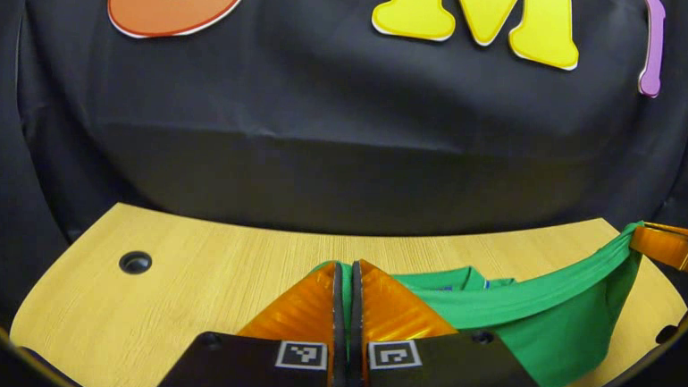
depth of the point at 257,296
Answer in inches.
13.5 inches
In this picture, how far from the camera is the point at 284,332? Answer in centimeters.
8.9 centimeters
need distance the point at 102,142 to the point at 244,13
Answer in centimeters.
37.9 centimeters
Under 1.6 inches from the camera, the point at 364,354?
No
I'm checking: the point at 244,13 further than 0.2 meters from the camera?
Yes
